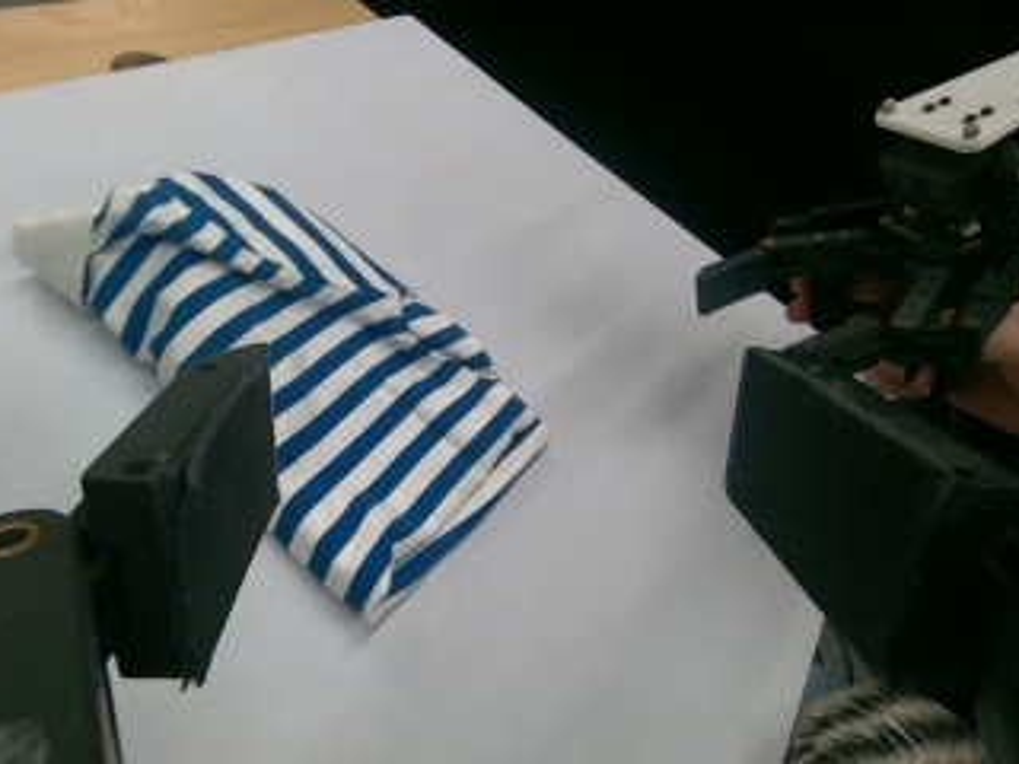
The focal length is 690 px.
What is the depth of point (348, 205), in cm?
41.5
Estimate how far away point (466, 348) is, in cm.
34.5
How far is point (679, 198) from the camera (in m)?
0.802
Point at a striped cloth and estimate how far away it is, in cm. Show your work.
Pixel: (224, 272)
Opposite edges: (121, 184), (467, 531)
Size in pixels = √((467 - 121)² + (531 - 184)²) = 490 px
True size ≈ 20.5 cm
Depth = focal length · true size / size in pixels = 690 · 20.5 / 490 = 28.9 cm
